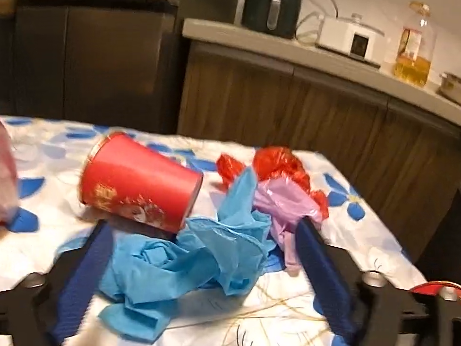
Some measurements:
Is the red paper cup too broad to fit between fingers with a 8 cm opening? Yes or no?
no
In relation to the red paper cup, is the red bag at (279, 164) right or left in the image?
right
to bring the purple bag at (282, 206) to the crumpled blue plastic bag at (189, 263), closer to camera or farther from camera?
closer
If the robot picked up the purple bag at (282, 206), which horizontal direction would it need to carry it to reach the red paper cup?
left
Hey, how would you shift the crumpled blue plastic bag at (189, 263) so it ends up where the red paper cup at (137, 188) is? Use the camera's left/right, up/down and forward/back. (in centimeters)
4.1 left / 3.3 up / 5.8 forward
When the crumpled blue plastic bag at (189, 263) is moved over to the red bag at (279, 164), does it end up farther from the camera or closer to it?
farther
